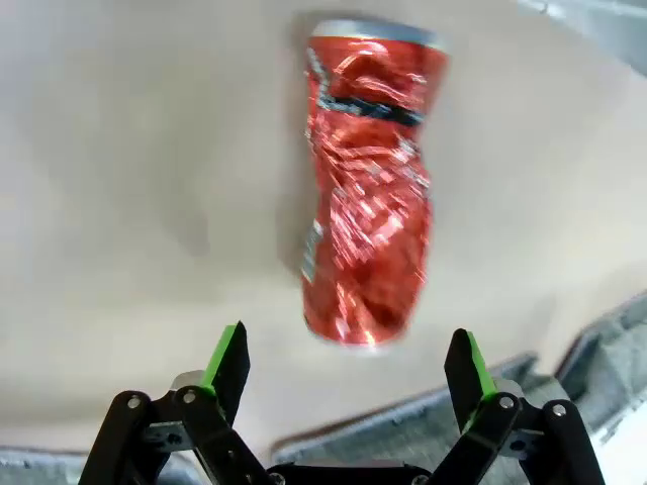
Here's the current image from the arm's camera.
[INFO] the dented red can est. width: 4.1 cm
[INFO] viewer distance to the dented red can: 12.2 cm
